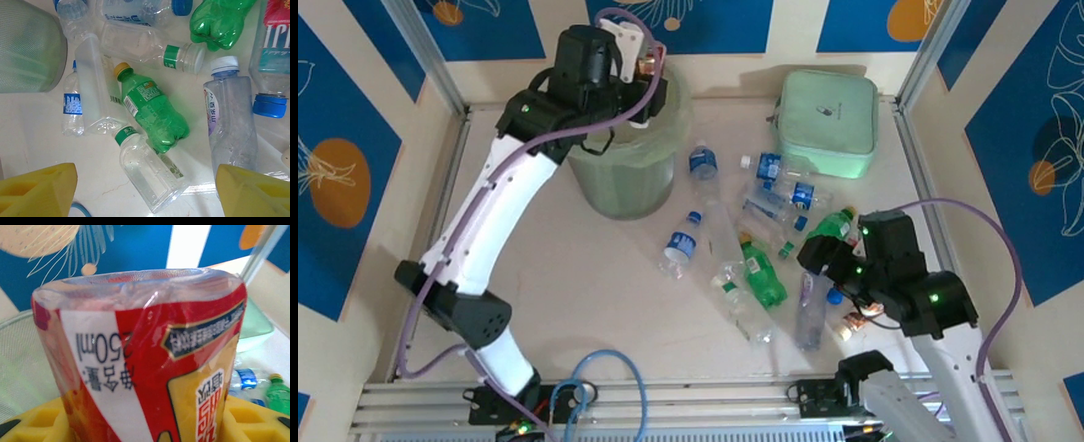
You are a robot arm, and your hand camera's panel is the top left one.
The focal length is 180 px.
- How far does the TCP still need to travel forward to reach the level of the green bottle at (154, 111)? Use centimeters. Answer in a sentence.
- The remaining forward travel before the fingers are even with the green bottle at (154, 111) is 15.2cm.
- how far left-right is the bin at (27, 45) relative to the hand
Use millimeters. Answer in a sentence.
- Taken left-right from the claw, the bin at (27, 45) is located 239mm to the left.
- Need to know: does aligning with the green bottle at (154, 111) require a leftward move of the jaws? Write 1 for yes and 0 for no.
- 0
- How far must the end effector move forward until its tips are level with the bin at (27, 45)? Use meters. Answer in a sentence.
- The forward offset of the bin at (27, 45) from the gripper's fingertips along the gripper's axis is 0.303m.
